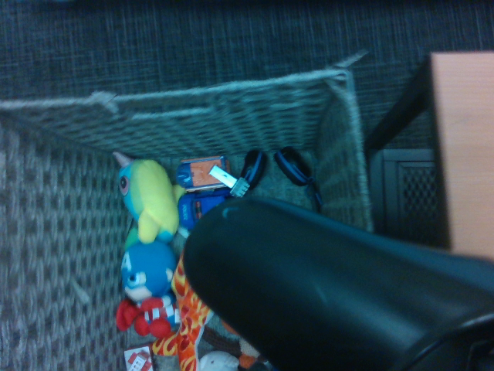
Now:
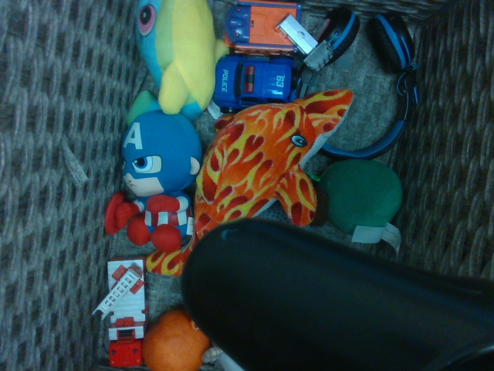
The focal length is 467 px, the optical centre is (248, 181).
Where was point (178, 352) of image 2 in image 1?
out of view
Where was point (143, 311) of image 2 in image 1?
out of view
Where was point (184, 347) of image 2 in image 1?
out of view
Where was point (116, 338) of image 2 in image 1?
out of view
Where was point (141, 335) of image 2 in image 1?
out of view
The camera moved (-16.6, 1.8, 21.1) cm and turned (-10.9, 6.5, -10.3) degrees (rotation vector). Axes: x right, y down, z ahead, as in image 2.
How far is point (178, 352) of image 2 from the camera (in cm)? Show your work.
Same point in image 1: out of view, so can't triangulate
Depth ~ 42.5 cm
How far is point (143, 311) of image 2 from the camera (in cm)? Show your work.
Same point in image 1: out of view, so can't triangulate
Depth ~ 45.5 cm
